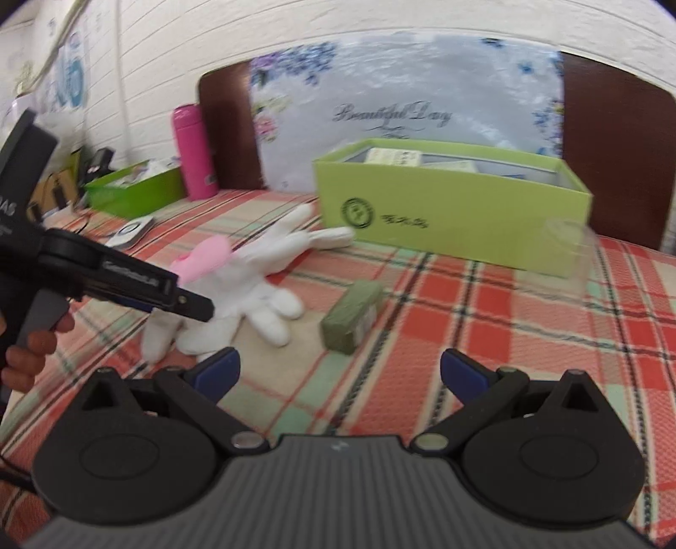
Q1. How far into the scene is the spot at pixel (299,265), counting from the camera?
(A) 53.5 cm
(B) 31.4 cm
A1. B

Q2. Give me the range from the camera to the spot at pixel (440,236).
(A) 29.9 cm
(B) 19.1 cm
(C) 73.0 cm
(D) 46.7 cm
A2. A

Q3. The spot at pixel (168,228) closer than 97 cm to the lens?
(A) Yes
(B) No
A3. A

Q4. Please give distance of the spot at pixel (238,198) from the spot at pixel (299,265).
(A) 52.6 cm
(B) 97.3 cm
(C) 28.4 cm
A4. C

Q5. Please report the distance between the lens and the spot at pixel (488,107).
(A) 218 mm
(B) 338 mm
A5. B

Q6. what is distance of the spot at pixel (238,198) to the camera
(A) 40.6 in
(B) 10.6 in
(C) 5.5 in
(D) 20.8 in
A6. D

